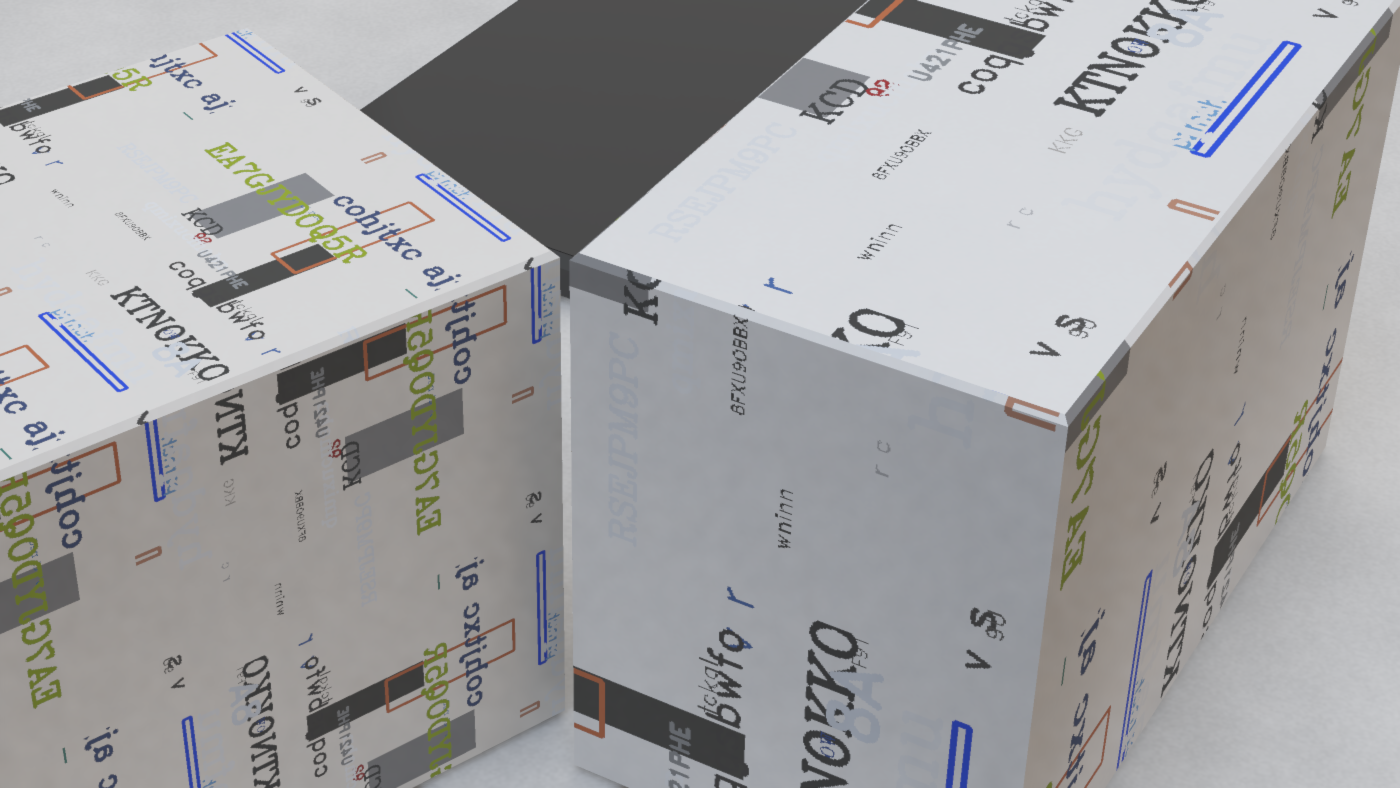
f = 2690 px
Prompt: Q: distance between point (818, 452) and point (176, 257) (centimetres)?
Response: 7.8 centimetres

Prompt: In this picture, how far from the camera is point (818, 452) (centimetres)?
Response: 29.8 centimetres

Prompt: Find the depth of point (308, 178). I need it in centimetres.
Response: 32.6 centimetres

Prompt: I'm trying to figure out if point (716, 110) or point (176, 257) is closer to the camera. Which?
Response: point (176, 257)

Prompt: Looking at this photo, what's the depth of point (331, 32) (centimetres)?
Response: 50.9 centimetres

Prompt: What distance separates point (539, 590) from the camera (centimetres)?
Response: 34.0 centimetres

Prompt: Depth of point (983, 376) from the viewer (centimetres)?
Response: 28.4 centimetres

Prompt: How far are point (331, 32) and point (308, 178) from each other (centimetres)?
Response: 18.9 centimetres

